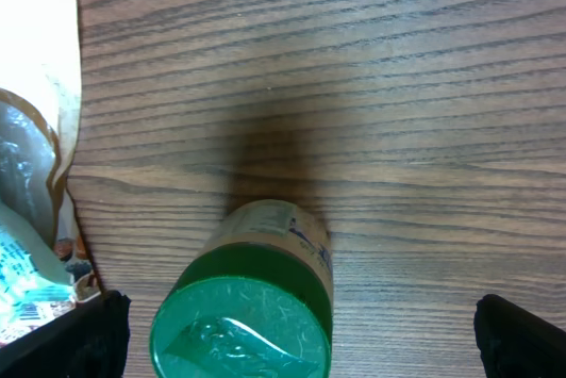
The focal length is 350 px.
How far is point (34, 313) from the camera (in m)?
0.19
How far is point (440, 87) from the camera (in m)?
0.17
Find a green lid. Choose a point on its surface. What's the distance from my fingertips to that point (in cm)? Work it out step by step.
Where the fingertips would meet: pixel (310, 311), depth ≈ 9.5 cm
Green lid: pixel (236, 330), depth ≈ 11.6 cm
Ahead = object depth - fingertip depth = 11.6 - 9.5 = 2.1 cm
Right of the fingertips ≈ -2.5 cm
Down from the fingertips ≈ 1.5 cm
Distance = sqrt(ahead^2 + right^2 + down^2) = sqrt(2.1^2 + (-2.5)^2 + 1.5^2) = 3.6 cm
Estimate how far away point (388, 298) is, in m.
0.21
